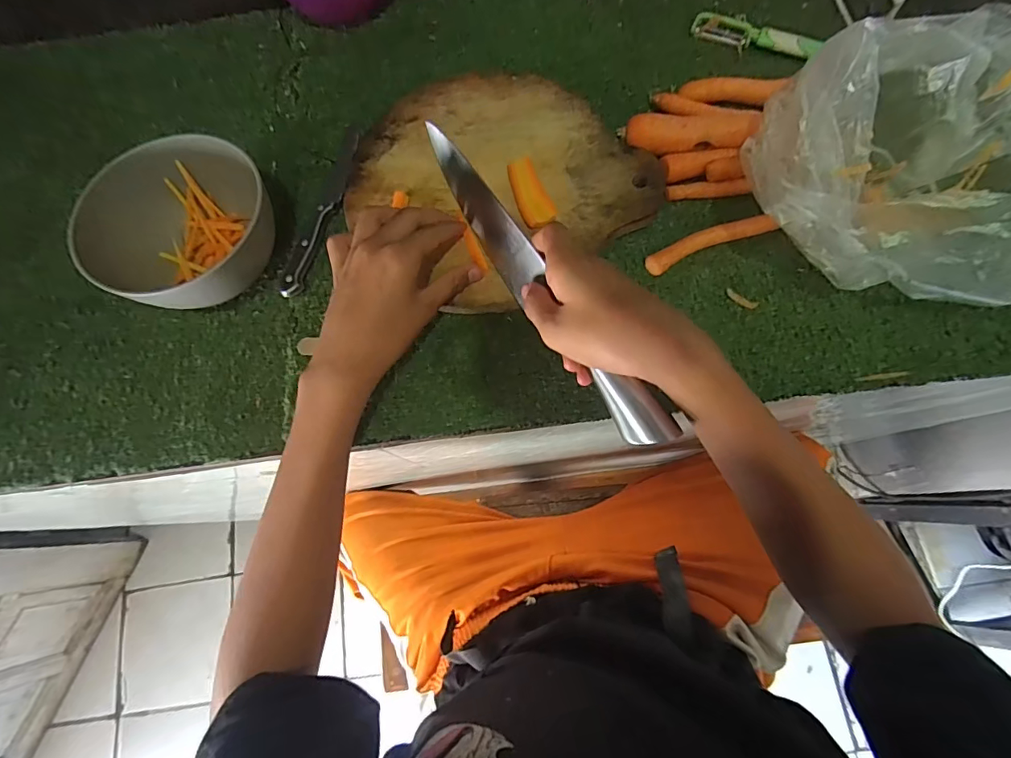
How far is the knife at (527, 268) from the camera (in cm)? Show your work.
Edges: (425, 128), (674, 442)
True size across the line of sight ≈ 29.9 cm
Apparent size = sqrt((674 - 425)^2 + (442 - 128)^2) = 401 px
Focal length ≈ 470 px
Depth = focal length * true size / apparent size = 470 * 29.9 / 401 = 35.0 cm
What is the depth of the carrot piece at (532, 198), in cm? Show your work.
Edges: (511, 162), (545, 225)
True size across the line of sight ≈ 6.0 cm
Apparent size = sqrt((545 - 511)^2 + (225 - 162)^2) = 72 px
Depth = focal length * true size / apparent size = 470 * 6.0 / 72 = 39.2 cm
